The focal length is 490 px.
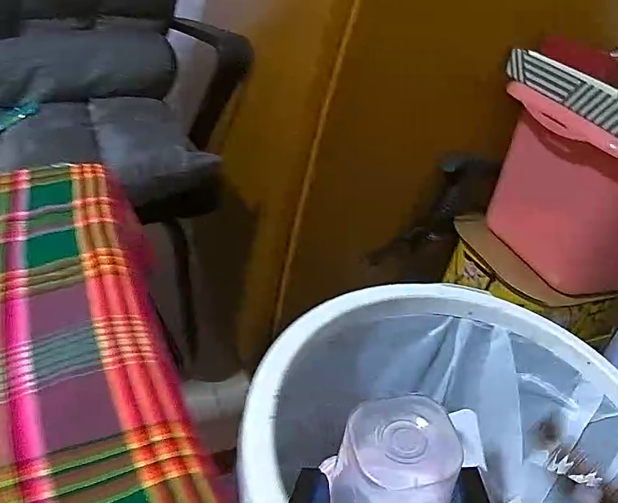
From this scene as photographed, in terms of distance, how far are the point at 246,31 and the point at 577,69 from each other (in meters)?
0.486

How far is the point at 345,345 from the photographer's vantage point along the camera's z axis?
0.271 meters

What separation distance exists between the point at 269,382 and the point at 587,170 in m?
0.435

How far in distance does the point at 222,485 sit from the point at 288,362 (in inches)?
2.62

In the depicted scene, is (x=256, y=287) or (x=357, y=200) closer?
(x=357, y=200)

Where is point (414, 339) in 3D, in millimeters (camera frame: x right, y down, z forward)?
(65, 54, 298)

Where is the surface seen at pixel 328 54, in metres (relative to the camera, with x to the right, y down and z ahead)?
(0.014, -0.210, 0.494)

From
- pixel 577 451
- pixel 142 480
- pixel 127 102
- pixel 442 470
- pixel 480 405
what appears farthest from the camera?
pixel 127 102

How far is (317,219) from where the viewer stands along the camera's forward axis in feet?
1.977

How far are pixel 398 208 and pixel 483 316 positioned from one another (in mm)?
348

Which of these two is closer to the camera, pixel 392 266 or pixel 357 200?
pixel 357 200

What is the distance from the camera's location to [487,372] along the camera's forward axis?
12.03 inches

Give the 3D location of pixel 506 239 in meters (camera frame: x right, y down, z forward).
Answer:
(0.253, -0.022, 0.604)

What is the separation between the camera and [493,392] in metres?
0.309

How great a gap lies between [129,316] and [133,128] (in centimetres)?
41.5

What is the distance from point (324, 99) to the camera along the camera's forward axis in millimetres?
520

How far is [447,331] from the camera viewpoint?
0.989 ft

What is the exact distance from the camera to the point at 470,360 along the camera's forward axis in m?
0.306

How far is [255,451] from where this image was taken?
0.179 meters

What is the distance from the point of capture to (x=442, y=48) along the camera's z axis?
1.677ft

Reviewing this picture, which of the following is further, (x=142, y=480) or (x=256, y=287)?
(x=256, y=287)

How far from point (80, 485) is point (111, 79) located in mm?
661

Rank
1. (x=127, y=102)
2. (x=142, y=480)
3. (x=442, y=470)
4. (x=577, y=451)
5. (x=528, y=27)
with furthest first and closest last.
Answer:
1. (x=127, y=102)
2. (x=528, y=27)
3. (x=577, y=451)
4. (x=142, y=480)
5. (x=442, y=470)
